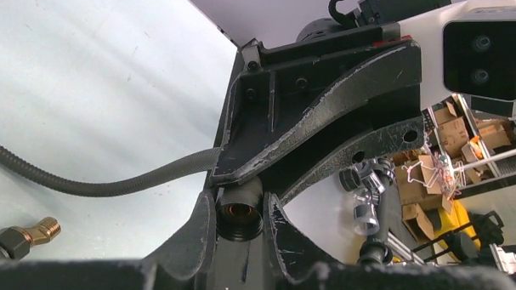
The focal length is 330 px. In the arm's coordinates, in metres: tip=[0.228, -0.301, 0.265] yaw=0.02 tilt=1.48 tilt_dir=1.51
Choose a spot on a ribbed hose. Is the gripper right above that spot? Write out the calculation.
Ribbed hose: at (52, 183)
Going straight down, the gripper lands at: (242, 191)
Gap right in the image ≈ -0.027 m
Gap up in the image ≈ 0.086 m
Image right, in the arm's axes = (cos(yaw), sin(yaw)) = (cos(0.02), sin(0.02)) = (1.000, 0.020)
Image up, in the arm's axes = (-sin(yaw), cos(yaw)) = (-0.020, 1.000)
Move = gap right · image right + gap up · image up = -0.027 · (1.000, 0.020) + 0.086 · (-0.020, 1.000) = (-0.029, 0.085) m
New position = tip + move = (0.228, -0.301) + (-0.029, 0.085) = (0.199, -0.216) m
Distance to move = √((-0.029)² + 0.085²) = 0.090 m
Lined up (within 0.02 m)? 0.090 ≥ 0.02, so no
